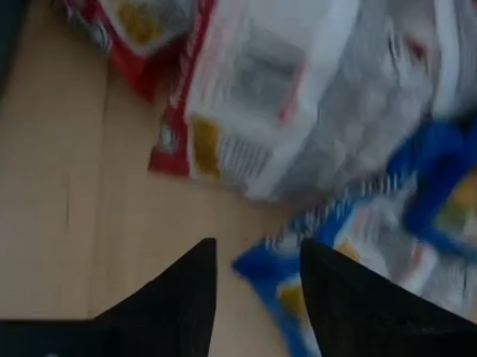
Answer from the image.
the blue packet at <286, 267> along-axis offset from the fingertips: 0.8 cm
the blue packet at <286, 267> height off gripper centerline, wrist view: 0.8 cm down
the blue packet at <286, 267> lateral displacement relative to the gripper: 0.8 cm to the right
